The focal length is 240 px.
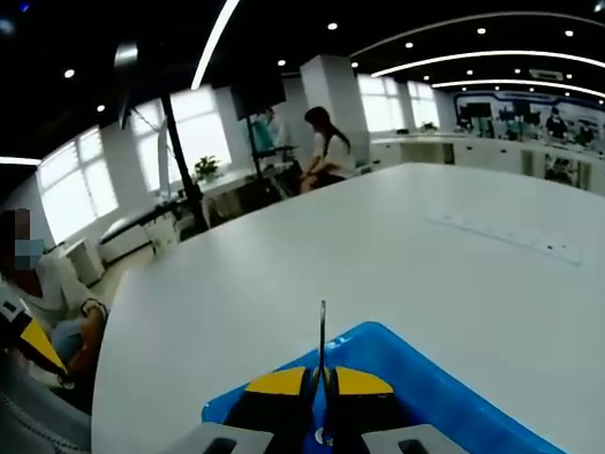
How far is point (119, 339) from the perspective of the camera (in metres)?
0.248

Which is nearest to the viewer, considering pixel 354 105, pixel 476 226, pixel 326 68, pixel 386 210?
pixel 476 226

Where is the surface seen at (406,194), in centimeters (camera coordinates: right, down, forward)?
(25.6, -8.6, 56.4)

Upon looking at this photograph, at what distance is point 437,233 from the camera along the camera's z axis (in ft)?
1.117

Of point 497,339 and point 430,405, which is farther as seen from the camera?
point 497,339

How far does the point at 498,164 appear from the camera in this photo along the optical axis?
1.752m

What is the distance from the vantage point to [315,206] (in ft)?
2.015

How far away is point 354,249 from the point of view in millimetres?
353

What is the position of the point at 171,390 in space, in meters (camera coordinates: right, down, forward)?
(-0.128, 0.148, 0.166)

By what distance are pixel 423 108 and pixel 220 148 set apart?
495.5 cm

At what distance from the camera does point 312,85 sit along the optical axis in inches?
147.70

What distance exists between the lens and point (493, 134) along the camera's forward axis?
373.4 cm

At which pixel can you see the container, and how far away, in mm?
(489, 421), 58 mm

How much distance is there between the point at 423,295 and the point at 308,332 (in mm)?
124

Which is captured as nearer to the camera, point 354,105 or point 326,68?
point 326,68

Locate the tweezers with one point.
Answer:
(322, 335)

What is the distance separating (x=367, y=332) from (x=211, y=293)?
0.253 metres

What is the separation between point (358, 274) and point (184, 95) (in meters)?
4.507

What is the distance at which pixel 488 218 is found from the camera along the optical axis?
0.347 metres
